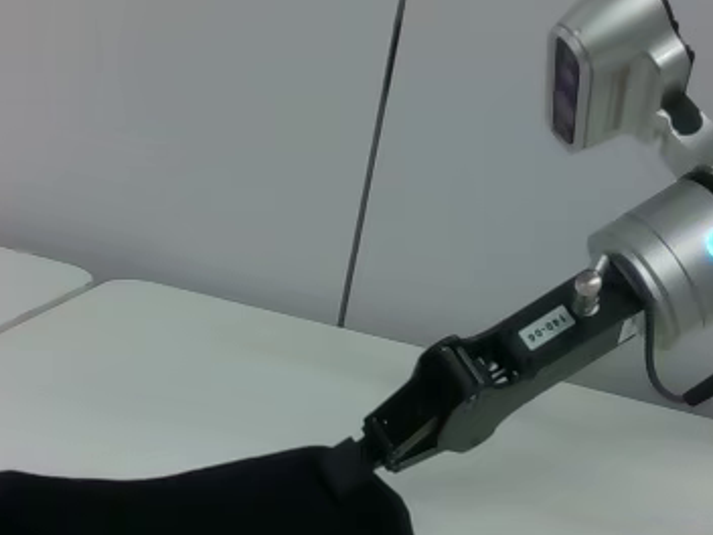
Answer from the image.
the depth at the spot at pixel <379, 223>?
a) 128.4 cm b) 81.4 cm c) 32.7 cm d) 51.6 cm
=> b) 81.4 cm
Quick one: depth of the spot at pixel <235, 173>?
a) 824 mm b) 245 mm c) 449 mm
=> a) 824 mm
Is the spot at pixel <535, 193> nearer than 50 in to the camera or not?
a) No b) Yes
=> b) Yes
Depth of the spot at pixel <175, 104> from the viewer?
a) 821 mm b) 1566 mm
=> a) 821 mm
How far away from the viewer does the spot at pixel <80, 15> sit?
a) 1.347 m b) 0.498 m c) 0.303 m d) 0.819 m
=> d) 0.819 m
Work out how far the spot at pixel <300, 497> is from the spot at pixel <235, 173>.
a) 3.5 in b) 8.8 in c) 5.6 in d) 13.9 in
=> d) 13.9 in
